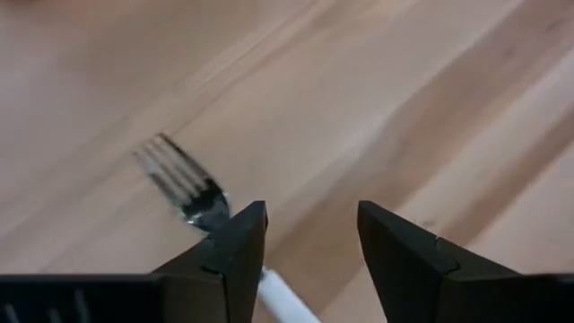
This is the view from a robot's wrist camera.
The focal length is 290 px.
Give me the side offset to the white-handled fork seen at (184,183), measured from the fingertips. 65 millimetres to the left, more or less.
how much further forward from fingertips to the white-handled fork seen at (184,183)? 42 millimetres forward.
